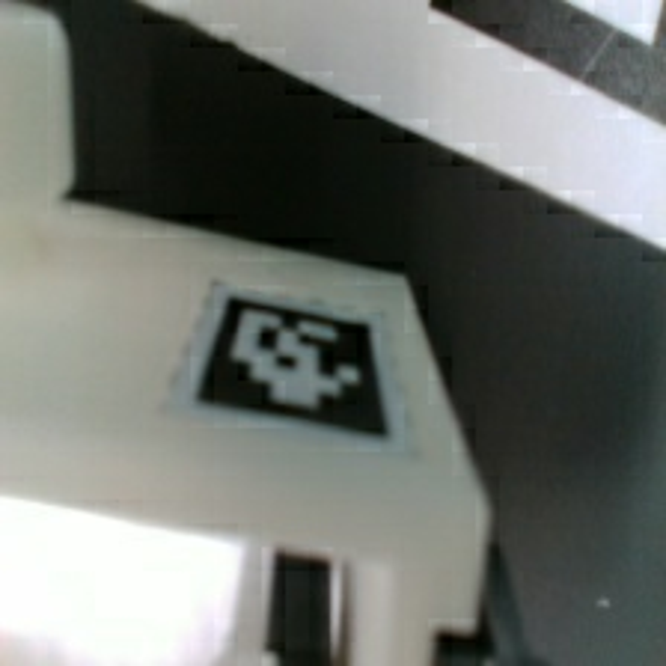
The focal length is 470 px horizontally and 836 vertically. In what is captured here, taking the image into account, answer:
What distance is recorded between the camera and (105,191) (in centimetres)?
8.0

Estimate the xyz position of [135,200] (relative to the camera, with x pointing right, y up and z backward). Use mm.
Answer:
(-35, 12, -81)

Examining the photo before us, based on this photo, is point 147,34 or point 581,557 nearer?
point 147,34

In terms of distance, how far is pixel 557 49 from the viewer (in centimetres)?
7.7

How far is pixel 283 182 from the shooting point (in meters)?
0.081

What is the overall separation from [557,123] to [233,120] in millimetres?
55

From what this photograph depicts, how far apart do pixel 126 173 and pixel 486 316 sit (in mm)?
65

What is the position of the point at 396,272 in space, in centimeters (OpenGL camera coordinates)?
(1.1, 0.6, -8.5)

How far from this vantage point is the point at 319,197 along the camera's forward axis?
0.081 meters

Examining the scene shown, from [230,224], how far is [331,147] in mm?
19

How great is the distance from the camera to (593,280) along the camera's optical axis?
0.281 feet

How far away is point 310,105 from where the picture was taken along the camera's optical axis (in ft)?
0.258

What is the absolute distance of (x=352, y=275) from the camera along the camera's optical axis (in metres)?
0.084

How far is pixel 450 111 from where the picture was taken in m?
0.079

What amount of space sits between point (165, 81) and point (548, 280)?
69 mm

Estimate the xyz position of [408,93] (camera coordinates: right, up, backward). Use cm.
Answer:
(1.2, 2.2, -7.8)

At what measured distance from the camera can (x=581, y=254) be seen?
8.5cm
